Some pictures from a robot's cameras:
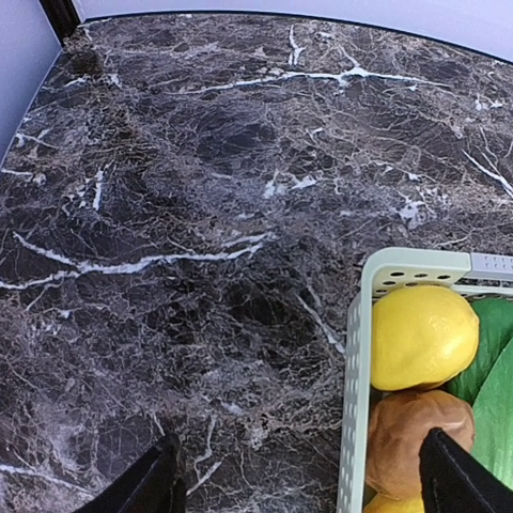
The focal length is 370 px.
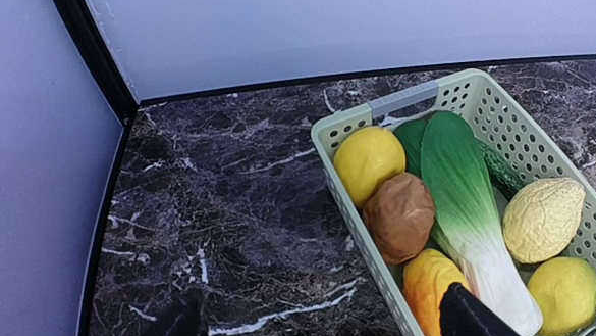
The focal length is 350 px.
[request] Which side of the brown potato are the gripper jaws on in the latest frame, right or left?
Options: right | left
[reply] left
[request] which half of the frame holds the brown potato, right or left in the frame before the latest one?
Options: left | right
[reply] right
